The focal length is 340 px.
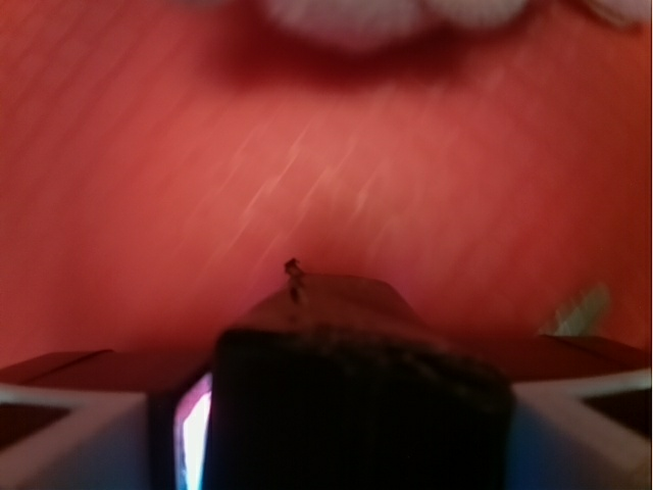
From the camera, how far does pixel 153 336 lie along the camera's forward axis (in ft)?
0.219

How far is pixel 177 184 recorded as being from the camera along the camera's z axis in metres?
0.066

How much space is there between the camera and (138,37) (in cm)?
6.4

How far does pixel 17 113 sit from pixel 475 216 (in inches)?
3.84

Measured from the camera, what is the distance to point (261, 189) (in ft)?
0.219

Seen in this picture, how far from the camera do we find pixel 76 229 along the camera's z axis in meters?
0.065

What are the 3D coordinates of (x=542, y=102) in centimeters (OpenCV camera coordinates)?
(4.9, -3.1, 6.8)

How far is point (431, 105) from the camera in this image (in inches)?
2.64

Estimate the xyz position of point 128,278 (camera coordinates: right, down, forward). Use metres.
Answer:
(-0.037, 0.006, 0.066)

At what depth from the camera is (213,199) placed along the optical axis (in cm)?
6.7

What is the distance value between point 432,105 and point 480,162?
1.5cm

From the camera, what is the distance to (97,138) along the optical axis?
6.5 cm

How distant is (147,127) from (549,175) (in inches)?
3.28

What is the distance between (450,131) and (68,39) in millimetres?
81

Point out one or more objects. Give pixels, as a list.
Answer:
- black box (357, 404)
